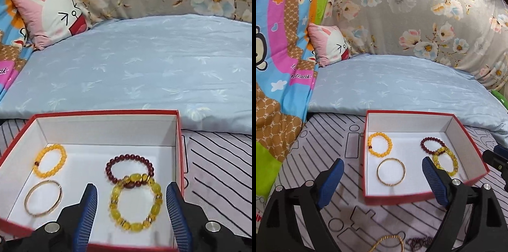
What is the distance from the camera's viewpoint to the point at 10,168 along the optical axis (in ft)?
0.812

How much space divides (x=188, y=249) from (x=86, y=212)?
5.3cm

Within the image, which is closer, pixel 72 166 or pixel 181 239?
pixel 181 239

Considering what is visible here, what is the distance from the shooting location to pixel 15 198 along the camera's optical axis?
24.9cm

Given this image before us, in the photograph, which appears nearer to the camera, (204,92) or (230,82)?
(204,92)

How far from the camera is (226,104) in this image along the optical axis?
313 mm

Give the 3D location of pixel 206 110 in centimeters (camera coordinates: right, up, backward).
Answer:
(12.7, 2.6, -30.2)

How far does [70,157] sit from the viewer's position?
1.014 ft

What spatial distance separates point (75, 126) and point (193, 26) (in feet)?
2.462

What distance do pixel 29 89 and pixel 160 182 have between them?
0.394 m

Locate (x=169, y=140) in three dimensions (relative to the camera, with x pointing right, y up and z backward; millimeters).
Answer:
(65, -21, -294)

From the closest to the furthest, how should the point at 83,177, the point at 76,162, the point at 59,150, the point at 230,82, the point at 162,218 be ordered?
1. the point at 162,218
2. the point at 83,177
3. the point at 76,162
4. the point at 59,150
5. the point at 230,82

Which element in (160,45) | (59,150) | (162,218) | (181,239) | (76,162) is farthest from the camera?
(160,45)

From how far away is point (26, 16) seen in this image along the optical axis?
72.7 cm

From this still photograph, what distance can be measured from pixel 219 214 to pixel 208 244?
0.162 metres

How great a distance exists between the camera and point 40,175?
28.0 centimetres

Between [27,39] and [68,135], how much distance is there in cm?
70.5

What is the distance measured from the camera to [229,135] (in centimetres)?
29.9

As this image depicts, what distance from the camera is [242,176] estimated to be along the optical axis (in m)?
0.233

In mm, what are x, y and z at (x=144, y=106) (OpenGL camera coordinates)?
(31, 33, -334)

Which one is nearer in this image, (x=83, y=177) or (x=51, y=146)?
(x=83, y=177)

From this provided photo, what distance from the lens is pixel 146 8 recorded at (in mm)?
916

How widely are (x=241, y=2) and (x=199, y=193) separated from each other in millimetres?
984
